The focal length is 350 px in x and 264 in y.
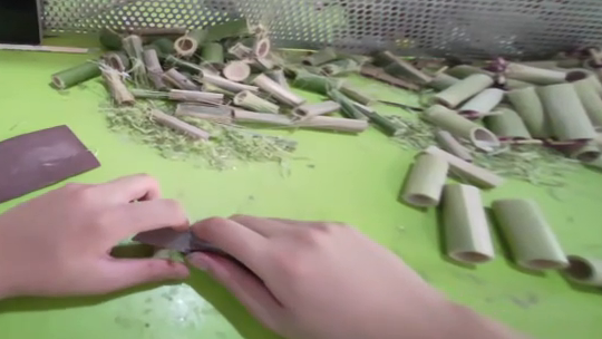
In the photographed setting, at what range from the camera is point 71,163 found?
0.265 metres

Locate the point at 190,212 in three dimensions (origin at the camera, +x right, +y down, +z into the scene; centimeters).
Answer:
(-8.2, 4.9, 29.2)

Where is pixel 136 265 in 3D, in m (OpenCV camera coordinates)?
(-0.095, 0.083, 0.218)

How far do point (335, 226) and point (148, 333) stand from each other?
14.2 centimetres

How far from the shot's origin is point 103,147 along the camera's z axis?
29.2cm

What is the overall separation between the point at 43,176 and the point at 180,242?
13.4 cm

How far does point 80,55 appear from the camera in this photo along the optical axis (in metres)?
0.369

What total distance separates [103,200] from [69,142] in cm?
13.0

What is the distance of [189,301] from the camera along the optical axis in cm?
24.5

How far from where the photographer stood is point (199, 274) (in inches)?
9.58

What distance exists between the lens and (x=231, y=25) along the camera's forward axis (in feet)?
1.412

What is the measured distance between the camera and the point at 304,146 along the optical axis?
15.69 inches

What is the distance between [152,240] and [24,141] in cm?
16.9

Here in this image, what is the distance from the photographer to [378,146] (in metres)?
0.442

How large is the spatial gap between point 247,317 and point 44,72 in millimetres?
366

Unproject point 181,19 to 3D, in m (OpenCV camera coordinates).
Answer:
(-0.149, -0.284, 0.469)

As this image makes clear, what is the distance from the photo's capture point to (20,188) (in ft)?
0.755
